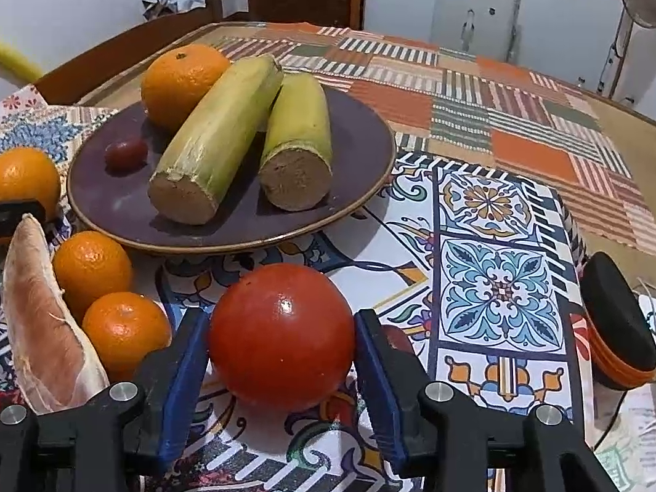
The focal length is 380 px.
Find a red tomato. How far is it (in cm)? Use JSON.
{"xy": [283, 337], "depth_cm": 10.1}
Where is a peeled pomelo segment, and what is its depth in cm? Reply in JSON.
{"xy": [48, 330], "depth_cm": 11.1}
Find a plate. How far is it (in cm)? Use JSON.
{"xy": [227, 226], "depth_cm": 17.8}
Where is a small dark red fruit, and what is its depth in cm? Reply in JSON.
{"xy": [125, 155], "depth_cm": 21.5}
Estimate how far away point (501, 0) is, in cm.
114.3
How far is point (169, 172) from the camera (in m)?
0.161
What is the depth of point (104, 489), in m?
0.049
